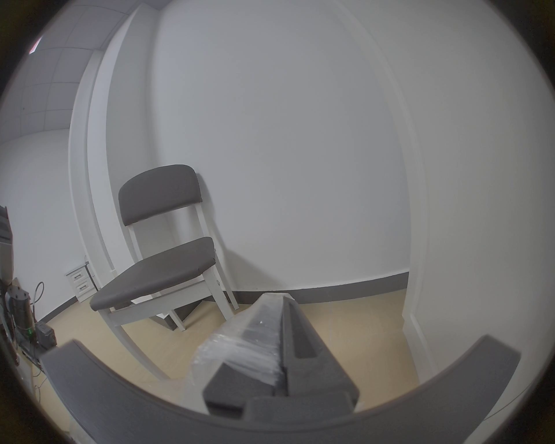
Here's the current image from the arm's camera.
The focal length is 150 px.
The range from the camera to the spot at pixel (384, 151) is 42.7 cm.
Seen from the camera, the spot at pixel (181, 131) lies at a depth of 60.0 cm.
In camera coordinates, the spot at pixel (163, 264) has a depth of 34.6 cm.
